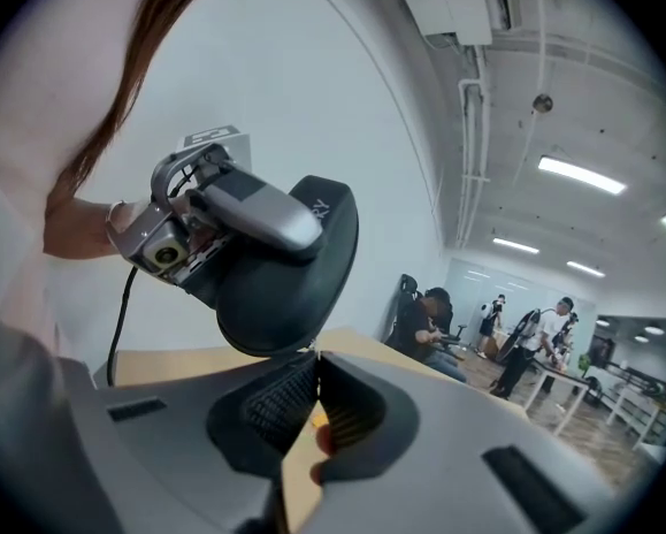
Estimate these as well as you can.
Operator: Using depth, how far is the surface at x=223, y=185 from the surface at x=382, y=238? No need to be exact.
Robot: Straight-line distance, the surface at x=223, y=185 to the surface at x=382, y=238: 108 centimeters.
Operator: From this vantage point, how far off is the case seen at x=298, y=295? No need to be exact.
Robot: The estimated depth of the case seen at x=298, y=295 from the camera is 8 centimeters.
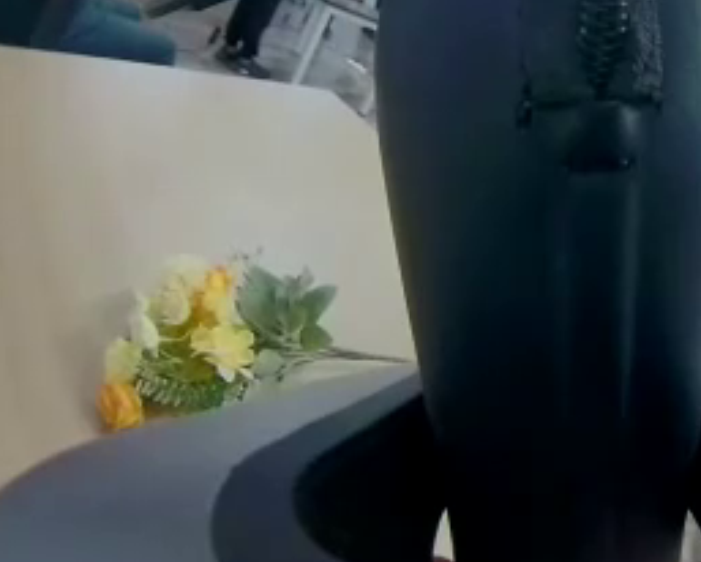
Operator: Using depth, how far is the surface at x=514, y=83 from the zip seen at x=609, y=12? No need to be exact.
Robot: Straight-line distance, the surface at x=514, y=83 to the zip seen at x=609, y=12: 2 centimeters.
Operator: From this vantage point, how far off is the surface at x=470, y=189? No need to be exact.
Robot: The estimated depth of the surface at x=470, y=189 from the camera is 6 centimeters.
